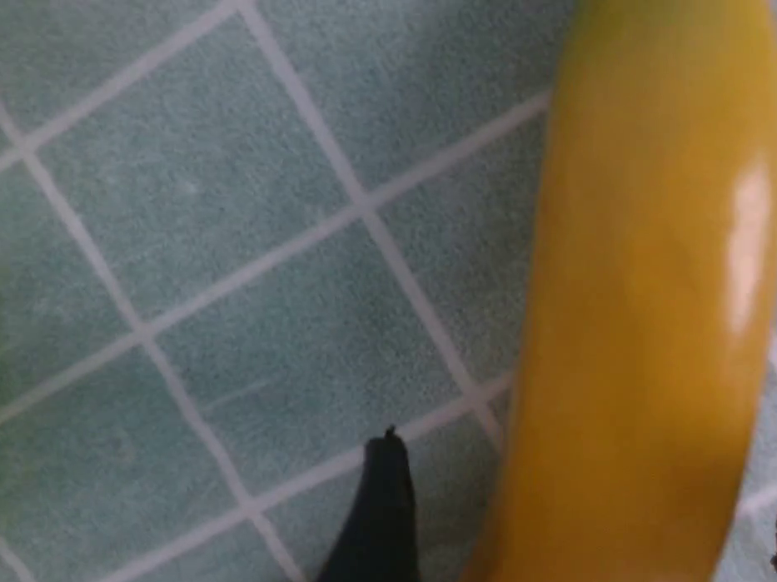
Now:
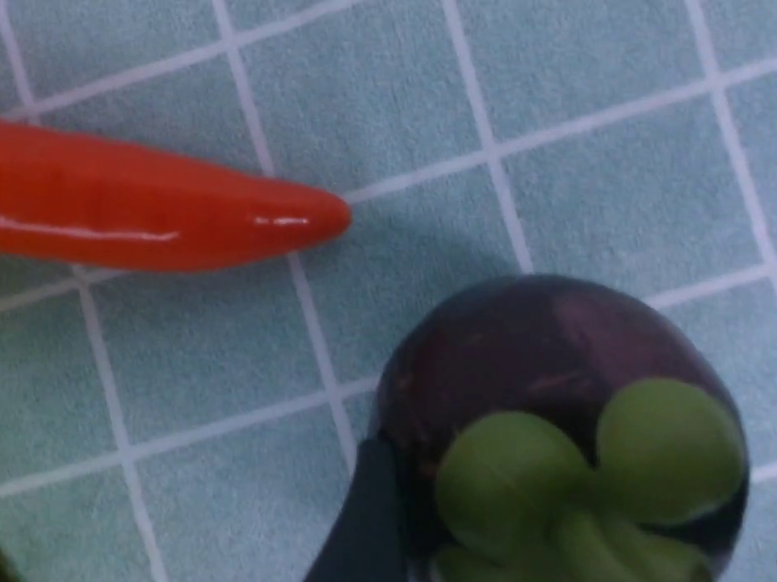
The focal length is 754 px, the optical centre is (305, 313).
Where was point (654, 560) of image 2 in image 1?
out of view
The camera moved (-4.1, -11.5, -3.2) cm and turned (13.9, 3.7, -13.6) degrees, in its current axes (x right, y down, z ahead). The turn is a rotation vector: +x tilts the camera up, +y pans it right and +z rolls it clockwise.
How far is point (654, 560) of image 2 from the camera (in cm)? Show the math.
Same point in image 1: out of view, so can't triangulate
Depth ≈ 9.0 cm
